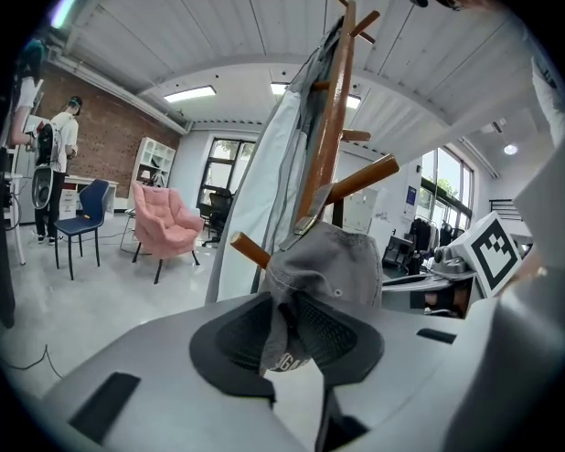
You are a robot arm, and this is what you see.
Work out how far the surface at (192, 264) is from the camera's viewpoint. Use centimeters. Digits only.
157.5
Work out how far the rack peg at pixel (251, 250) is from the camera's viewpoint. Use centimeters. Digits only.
12.9
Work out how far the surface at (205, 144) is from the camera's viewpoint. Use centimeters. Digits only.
336.9
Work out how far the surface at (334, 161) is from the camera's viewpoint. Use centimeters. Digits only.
16.0
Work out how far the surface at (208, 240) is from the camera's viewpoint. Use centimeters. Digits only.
257.8
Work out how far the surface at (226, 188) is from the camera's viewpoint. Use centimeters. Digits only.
374.1
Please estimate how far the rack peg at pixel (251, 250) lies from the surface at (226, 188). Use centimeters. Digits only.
409.4
